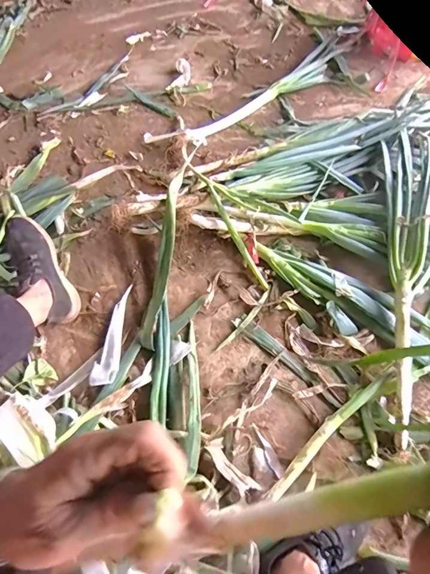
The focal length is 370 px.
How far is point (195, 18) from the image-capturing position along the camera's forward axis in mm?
1566

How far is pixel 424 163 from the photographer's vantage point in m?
0.98

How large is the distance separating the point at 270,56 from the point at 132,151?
73.3 centimetres

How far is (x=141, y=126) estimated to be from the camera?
118.4 cm

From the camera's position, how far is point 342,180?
1.01 m

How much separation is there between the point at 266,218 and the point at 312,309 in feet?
0.84

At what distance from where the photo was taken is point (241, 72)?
1.37 m

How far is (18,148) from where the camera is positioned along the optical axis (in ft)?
3.69

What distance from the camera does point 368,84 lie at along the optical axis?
4.260ft

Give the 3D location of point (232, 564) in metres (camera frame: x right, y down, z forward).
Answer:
(0.027, 0.426, 0.562)

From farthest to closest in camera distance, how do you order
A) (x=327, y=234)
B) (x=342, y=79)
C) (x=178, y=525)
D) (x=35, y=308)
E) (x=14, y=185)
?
(x=342, y=79) → (x=14, y=185) → (x=327, y=234) → (x=35, y=308) → (x=178, y=525)

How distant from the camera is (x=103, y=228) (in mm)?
967

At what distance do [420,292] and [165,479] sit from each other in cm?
78.1

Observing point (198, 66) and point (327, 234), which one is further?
point (198, 66)

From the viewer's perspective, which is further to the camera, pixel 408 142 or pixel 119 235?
pixel 408 142

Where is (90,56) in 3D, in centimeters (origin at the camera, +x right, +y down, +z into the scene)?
(-48.2, -89.1, 141.1)

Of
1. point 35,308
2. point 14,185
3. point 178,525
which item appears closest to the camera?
point 178,525

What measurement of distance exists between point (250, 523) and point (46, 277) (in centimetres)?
67.2

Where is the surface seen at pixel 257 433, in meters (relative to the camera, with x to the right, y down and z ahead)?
(0.081, 0.281, 0.702)

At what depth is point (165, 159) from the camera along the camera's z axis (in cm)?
110.2

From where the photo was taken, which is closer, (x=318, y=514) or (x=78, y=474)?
(x=78, y=474)

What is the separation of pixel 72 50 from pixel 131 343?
4.189ft

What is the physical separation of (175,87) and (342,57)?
2.149 feet
